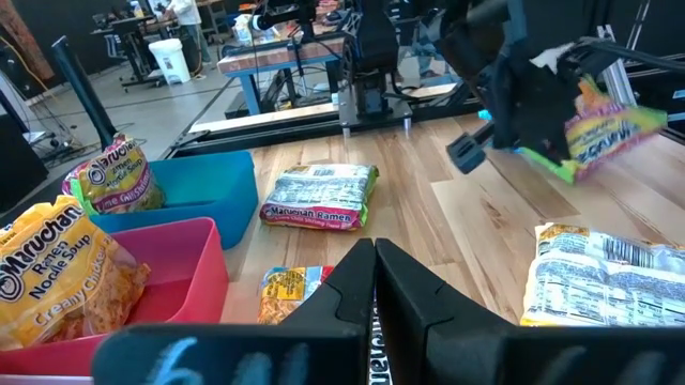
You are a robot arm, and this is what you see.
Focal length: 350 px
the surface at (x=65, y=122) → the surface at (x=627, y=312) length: 505 cm
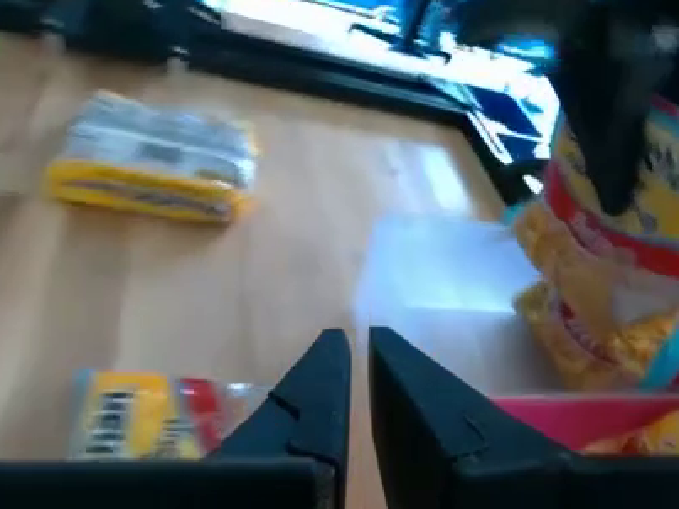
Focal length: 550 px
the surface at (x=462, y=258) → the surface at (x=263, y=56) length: 30 cm
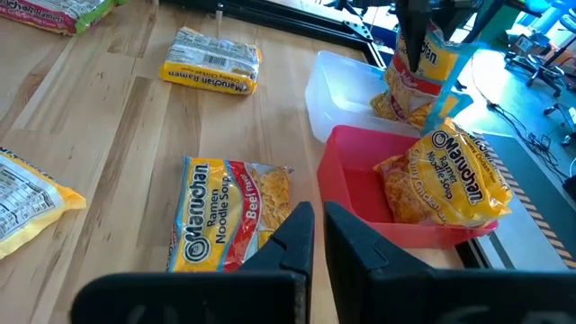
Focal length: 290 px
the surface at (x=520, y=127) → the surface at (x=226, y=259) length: 335 cm
